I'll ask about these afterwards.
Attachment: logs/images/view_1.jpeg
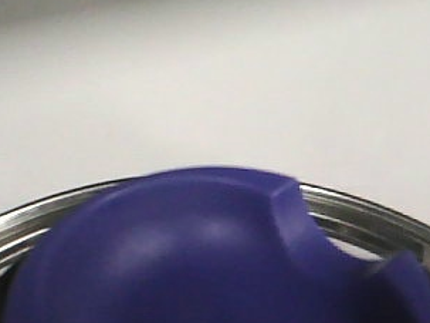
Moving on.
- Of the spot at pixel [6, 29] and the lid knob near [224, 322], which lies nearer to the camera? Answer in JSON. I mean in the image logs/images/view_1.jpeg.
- {"value": "lid knob near [224, 322]"}
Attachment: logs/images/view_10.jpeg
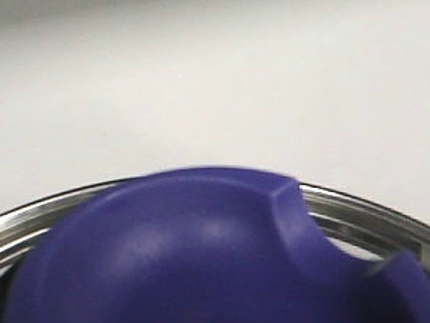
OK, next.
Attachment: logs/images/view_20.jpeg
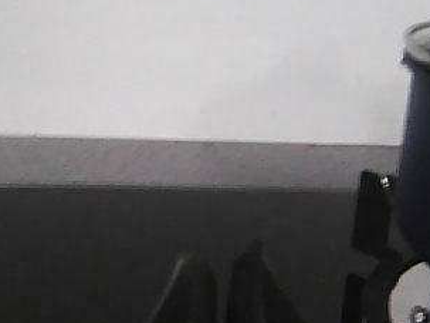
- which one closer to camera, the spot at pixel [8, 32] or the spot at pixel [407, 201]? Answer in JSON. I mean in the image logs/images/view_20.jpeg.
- {"value": "spot at pixel [407, 201]"}
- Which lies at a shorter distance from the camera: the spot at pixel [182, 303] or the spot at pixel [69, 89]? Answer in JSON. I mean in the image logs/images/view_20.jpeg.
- {"value": "spot at pixel [182, 303]"}
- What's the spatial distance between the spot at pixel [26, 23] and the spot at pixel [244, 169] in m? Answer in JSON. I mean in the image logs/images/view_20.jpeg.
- {"value_m": 0.196}
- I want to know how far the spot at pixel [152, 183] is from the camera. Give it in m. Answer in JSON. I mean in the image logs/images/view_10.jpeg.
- {"value_m": 0.120}
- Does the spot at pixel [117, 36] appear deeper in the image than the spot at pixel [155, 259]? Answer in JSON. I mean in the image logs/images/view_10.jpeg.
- {"value": true}
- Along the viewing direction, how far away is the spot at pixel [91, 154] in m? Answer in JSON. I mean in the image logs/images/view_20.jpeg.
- {"value_m": 0.537}
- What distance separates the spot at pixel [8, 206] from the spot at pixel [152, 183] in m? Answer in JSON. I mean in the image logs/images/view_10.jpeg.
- {"value_m": 0.258}
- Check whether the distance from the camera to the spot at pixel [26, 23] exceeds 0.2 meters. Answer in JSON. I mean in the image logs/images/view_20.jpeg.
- {"value": true}
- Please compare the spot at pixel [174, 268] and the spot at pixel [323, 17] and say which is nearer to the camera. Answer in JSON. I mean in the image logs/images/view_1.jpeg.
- {"value": "spot at pixel [174, 268]"}
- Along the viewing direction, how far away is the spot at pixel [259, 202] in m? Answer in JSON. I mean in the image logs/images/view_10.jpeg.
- {"value_m": 0.120}
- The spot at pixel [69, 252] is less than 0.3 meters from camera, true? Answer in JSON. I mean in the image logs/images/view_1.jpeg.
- {"value": true}
